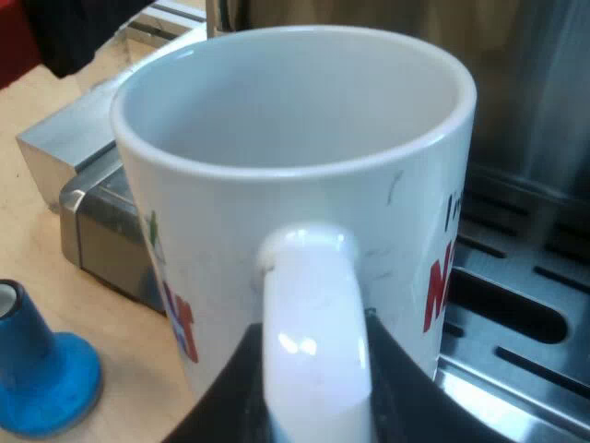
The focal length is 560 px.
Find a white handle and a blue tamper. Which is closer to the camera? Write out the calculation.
White handle: pixel (312, 341), depth ≈ 8.7 cm
Blue tamper: pixel (41, 368), depth ≈ 24.2 cm
Compare the depths: 8.7 < 24.2
Closer: white handle
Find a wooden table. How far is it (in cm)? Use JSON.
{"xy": [38, 212], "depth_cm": 35.6}
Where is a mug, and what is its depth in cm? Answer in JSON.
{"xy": [230, 232], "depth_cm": 10.8}
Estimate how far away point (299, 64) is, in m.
0.16
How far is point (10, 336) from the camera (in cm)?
22.1
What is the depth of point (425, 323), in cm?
14.8
